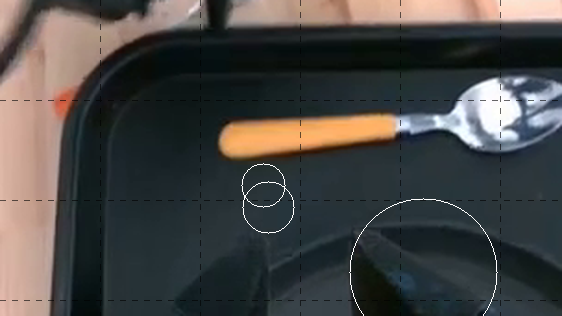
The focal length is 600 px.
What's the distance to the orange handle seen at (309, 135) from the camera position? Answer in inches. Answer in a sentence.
From the viewpoint of this photo, the orange handle seen at (309, 135) is 13.2in away.

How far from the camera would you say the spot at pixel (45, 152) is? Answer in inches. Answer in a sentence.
Along the camera's viewing axis, the spot at pixel (45, 152) is 13.2in out.

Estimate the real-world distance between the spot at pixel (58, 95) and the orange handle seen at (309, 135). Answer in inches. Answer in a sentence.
distance from the spot at pixel (58, 95) to the orange handle seen at (309, 135) is roughly 5.8in

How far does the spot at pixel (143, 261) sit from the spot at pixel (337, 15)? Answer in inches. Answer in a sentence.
Measured in 3D, the distance from the spot at pixel (337, 15) to the spot at pixel (143, 261) is 7.3in.

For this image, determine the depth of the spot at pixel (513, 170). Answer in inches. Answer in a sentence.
The spot at pixel (513, 170) appears at a camera distance of 13.5in.

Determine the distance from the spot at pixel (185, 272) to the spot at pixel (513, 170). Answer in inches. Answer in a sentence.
A string stretched from the spot at pixel (185, 272) to the spot at pixel (513, 170) would measure 7.5in.

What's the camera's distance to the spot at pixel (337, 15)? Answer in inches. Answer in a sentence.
The picture puts the spot at pixel (337, 15) at a depth of 14.5in.

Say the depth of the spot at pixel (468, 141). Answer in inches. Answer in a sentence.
Looking through the camera, the spot at pixel (468, 141) is about 13.5in away.

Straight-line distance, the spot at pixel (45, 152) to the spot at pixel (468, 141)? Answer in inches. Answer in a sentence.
Measured point to point, the spot at pixel (45, 152) and the spot at pixel (468, 141) are 9.4in apart.

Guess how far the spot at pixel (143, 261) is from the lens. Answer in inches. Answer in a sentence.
The distance from the camera to the spot at pixel (143, 261) is 12.4in.

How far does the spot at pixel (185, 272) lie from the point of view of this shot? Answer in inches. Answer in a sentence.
The spot at pixel (185, 272) sits 12.4in from the camera.

